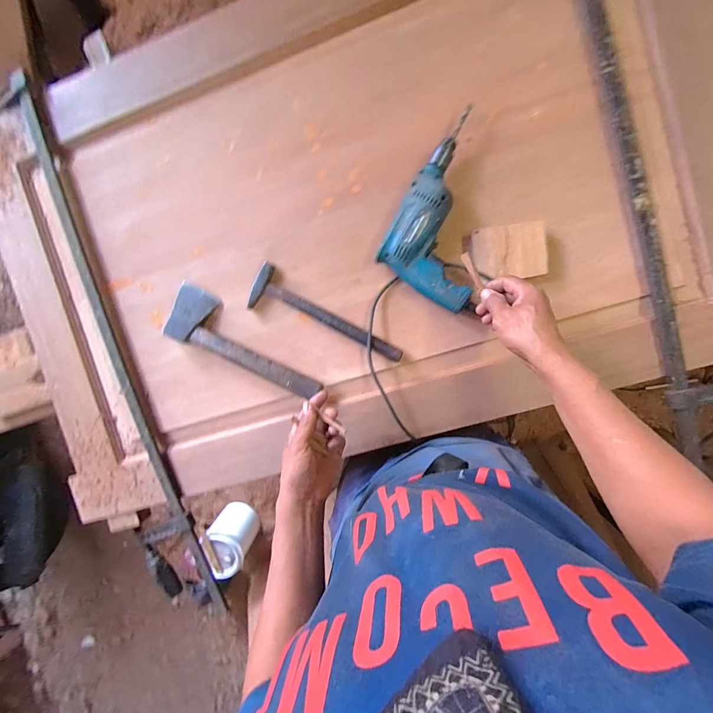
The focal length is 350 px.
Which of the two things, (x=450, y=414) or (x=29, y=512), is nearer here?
(x=450, y=414)

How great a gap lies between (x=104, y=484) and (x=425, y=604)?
2.409 ft

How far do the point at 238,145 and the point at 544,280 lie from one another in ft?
1.922

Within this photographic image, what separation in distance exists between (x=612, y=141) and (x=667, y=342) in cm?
32.7

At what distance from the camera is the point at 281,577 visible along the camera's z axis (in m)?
0.437

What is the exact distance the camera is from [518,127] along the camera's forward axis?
0.563m

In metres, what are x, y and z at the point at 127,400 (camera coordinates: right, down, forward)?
(-0.449, 0.086, 0.687)

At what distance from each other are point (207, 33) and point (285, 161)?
28.0cm

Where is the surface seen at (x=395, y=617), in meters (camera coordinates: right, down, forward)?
(0.028, 0.188, 0.253)

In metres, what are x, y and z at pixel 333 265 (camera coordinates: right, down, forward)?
(-0.041, -0.163, 0.626)

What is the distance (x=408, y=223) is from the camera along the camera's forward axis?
54.6cm

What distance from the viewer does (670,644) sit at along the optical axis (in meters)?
0.178

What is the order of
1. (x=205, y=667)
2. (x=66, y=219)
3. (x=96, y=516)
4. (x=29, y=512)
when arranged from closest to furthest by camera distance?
(x=66, y=219)
(x=96, y=516)
(x=29, y=512)
(x=205, y=667)

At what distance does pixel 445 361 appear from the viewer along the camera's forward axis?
621mm

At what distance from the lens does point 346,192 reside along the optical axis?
0.617 metres

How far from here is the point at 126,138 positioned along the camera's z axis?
0.651 metres

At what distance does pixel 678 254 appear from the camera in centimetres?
56.2

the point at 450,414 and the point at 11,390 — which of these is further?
the point at 11,390

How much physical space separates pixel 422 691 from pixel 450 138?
64.3 centimetres

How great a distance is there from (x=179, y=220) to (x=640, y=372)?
0.847 meters

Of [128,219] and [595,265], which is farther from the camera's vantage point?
[128,219]

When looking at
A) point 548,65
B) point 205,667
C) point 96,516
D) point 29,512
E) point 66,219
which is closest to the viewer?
point 548,65

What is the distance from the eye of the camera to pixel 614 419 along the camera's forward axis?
1.212ft
